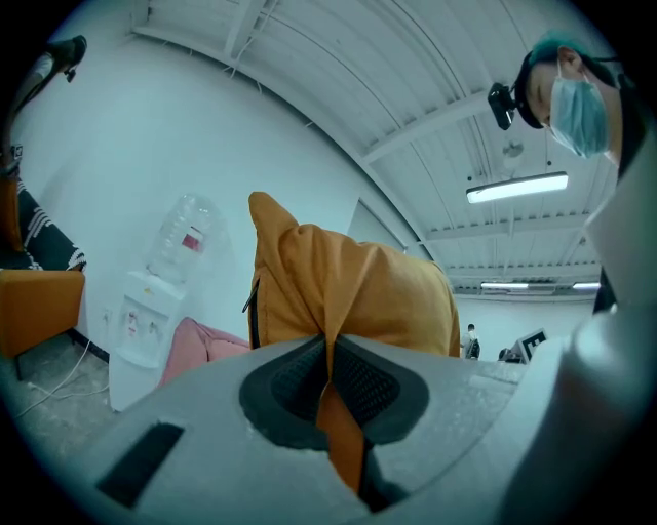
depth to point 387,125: 129.1 centimetres
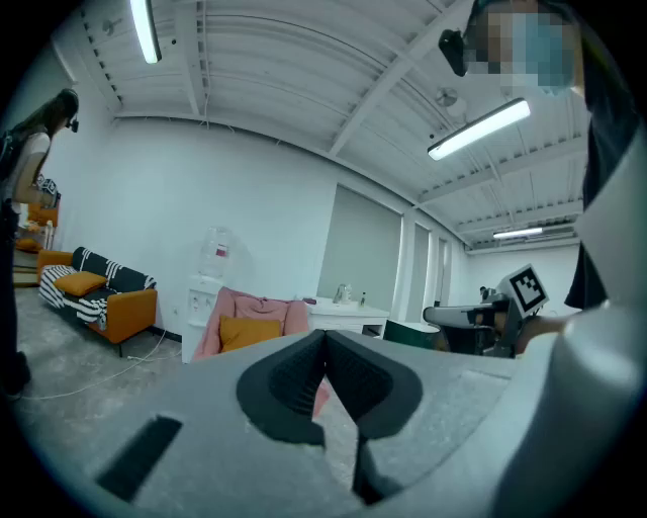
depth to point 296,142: 174.7 centimetres
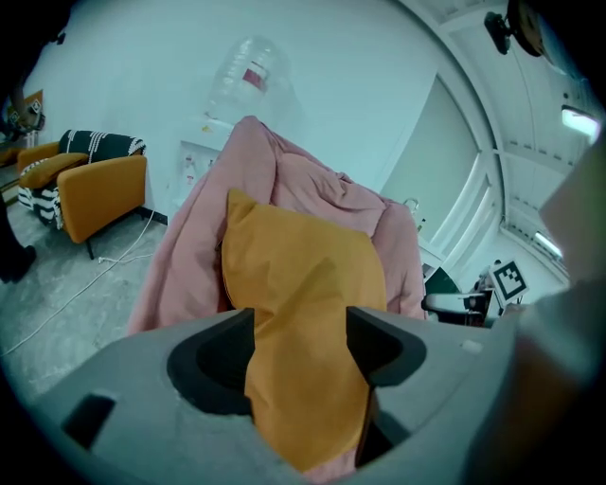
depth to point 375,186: 105.7 centimetres
